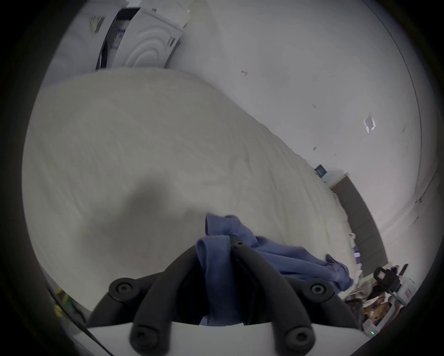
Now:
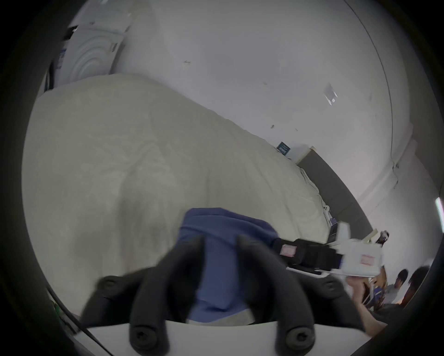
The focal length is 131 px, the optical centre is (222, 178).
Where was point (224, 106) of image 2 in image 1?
[274, 122]
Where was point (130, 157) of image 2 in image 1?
[225, 170]
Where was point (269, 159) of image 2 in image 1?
[312, 182]
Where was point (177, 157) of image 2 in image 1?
[258, 175]
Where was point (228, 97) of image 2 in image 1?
[279, 114]
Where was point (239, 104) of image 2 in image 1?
[288, 123]
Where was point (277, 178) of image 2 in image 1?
[319, 202]
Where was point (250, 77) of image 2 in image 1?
[301, 97]
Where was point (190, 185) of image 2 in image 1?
[273, 205]
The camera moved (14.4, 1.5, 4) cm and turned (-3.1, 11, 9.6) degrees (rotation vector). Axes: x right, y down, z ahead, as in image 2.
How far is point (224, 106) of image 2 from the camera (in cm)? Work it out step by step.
Match in image 1: (274, 122)
Lens distortion: too large to triangulate
Depth by eye ≈ 103.9 cm
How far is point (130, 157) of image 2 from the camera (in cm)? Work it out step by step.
Match in image 1: (225, 170)
Lens distortion: too large to triangulate
Depth by eye ≈ 23.2 cm
